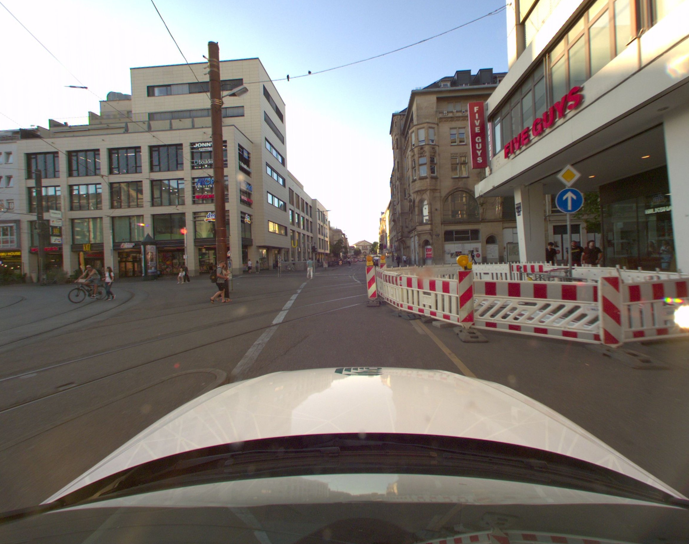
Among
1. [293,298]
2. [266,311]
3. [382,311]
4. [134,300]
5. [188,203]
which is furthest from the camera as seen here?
[188,203]

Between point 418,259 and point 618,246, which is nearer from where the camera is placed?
point 618,246

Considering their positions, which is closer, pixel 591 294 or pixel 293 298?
pixel 591 294

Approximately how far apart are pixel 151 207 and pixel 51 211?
11.9 m

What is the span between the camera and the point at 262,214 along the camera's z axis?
136 ft

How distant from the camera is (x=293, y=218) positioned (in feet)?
210

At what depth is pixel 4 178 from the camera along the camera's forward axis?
128 ft

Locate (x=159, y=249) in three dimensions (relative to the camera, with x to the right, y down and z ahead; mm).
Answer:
(-26567, -3249, 42338)

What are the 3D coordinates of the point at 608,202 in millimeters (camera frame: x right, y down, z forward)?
(10701, -2770, 11146)

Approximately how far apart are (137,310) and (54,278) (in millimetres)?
37342

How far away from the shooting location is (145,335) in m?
6.48

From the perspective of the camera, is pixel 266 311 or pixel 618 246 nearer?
pixel 266 311

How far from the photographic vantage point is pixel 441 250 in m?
34.0

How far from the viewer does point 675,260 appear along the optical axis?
548 centimetres

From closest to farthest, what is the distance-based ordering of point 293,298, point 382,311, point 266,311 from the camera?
point 382,311 → point 266,311 → point 293,298

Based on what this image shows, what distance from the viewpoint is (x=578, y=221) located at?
32.4 metres

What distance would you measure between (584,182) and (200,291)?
18.3 m

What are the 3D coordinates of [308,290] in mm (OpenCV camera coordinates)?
(-1710, 869, 13924)

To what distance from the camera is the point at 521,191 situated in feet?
35.7

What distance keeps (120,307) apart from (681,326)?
15.4 m

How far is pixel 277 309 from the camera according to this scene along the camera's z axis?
352 inches

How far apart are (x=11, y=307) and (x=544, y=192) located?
22624 millimetres

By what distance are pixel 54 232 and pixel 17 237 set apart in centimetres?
659
